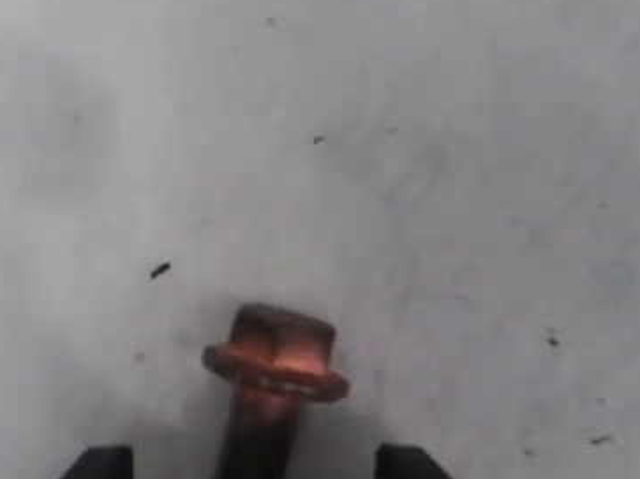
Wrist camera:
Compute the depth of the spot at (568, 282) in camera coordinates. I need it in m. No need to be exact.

Estimated at 0.13 m.

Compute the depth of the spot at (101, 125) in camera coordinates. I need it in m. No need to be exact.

Estimated at 0.13 m.

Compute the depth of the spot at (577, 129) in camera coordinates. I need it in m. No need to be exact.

Estimated at 0.13 m.

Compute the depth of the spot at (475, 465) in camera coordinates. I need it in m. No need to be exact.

Estimated at 0.12 m.

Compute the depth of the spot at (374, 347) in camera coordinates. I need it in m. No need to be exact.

Estimated at 0.13 m.

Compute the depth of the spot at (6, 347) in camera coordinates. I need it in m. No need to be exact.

Estimated at 0.13 m.

